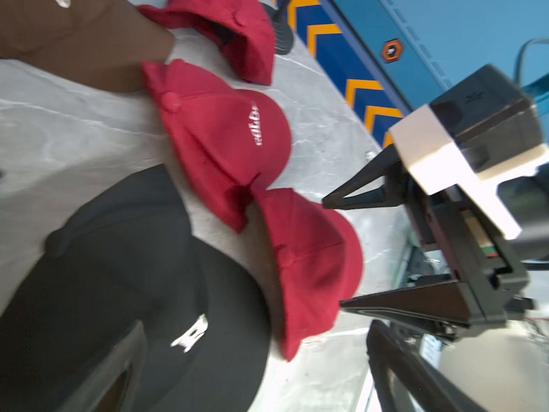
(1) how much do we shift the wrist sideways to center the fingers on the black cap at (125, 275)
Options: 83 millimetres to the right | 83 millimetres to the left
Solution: 83 millimetres to the left
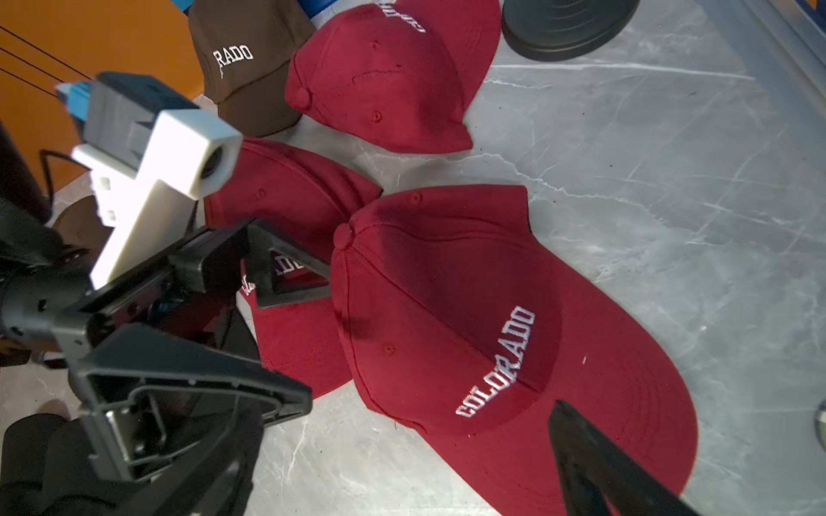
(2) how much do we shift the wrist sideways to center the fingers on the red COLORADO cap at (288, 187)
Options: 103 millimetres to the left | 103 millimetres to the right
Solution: 103 millimetres to the left
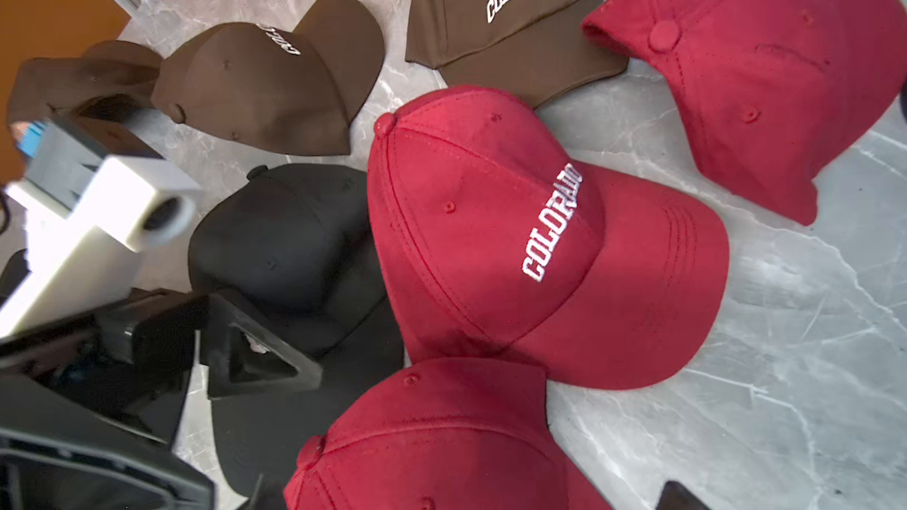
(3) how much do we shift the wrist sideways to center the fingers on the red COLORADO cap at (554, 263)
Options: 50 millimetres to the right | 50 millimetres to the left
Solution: 50 millimetres to the right
